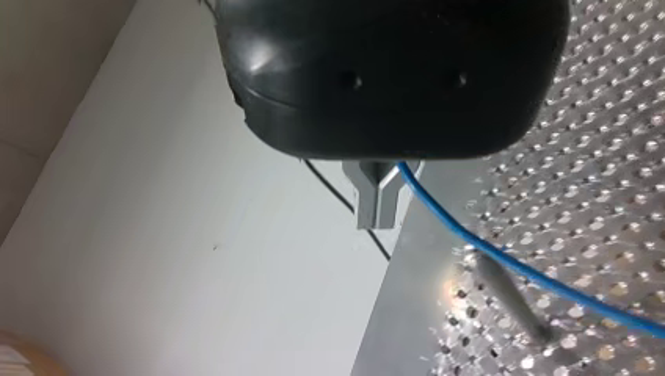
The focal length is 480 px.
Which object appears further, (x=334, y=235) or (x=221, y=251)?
(x=221, y=251)

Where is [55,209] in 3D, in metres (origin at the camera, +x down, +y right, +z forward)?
(0.025, -1.110, 1.882)

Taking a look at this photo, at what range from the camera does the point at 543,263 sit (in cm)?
31.7

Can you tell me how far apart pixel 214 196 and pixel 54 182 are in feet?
3.009

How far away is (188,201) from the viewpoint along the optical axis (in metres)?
1.544

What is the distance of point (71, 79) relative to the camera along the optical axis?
6.833 feet

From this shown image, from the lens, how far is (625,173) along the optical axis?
317mm

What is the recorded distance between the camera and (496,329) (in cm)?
31.4

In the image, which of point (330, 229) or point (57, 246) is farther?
point (57, 246)

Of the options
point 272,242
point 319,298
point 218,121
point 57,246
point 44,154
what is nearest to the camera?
point 319,298

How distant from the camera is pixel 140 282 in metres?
1.489

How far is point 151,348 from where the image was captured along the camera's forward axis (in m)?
1.359

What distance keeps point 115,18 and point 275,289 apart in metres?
1.686

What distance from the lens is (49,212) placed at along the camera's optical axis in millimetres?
1895

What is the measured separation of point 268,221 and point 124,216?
0.630 metres

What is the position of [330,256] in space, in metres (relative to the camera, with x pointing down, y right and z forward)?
(0.135, -0.020, 1.204)

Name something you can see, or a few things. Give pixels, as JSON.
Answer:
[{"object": "thin post", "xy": [512, 304]}, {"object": "cable", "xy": [510, 263]}]

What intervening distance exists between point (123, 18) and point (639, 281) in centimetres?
246.5
